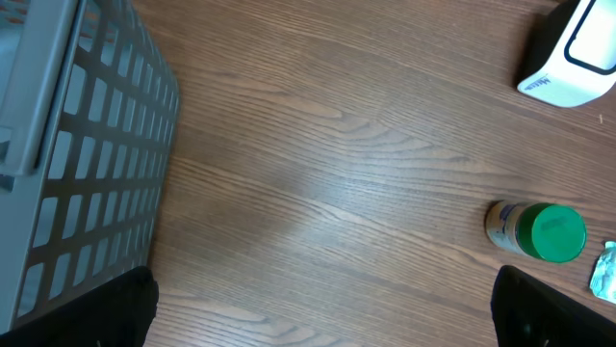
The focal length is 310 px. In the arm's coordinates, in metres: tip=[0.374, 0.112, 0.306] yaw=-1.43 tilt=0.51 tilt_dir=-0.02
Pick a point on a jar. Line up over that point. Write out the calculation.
Jar: pixel (537, 229)
Where the gripper would land: (287, 211)
Offset right in the picture ≈ 0.275 m
Offset up in the picture ≈ -0.013 m
Picture right, in the arm's axes = (cos(yaw), sin(yaw)) = (cos(-1.43), sin(-1.43)) = (0.140, -0.990)
Picture up, in the arm's axes = (-sin(yaw), cos(yaw)) = (0.990, 0.140)
Move = offset right × picture right + offset up × picture up = 0.275 × (0.140, -0.990) + (-0.013) × (0.990, 0.140) = (0.026, -0.274) m
Goal = tip + move = (0.374, 0.112) + (0.026, -0.274) = (0.400, -0.162) m
Distance to move = √(0.026² + (-0.274)²) = 0.275 m
Lined up already (within 0.02 m)? 0.275 ≥ 0.02, so no
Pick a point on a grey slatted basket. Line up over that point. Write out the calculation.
Grey slatted basket: pixel (90, 90)
Where the gripper would land: (287, 211)
Offset right in the picture ≈ -0.115 m
Offset up in the picture ≈ 0.083 m
Picture right, in the arm's axes = (cos(yaw), sin(yaw)) = (cos(-1.43), sin(-1.43)) = (0.140, -0.990)
Picture up, in the arm's axes = (-sin(yaw), cos(yaw)) = (0.990, 0.140)
Move = offset right × picture right + offset up × picture up = -0.115 × (0.140, -0.990) + 0.083 × (0.990, 0.140) = (0.066, 0.125) m
Goal = tip + move = (0.374, 0.112) + (0.066, 0.125) = (0.440, 0.237) m
Distance to move = √(0.066² + 0.125²) = 0.141 m
Lined up already (within 0.02 m)? 0.141 ≥ 0.02, so no
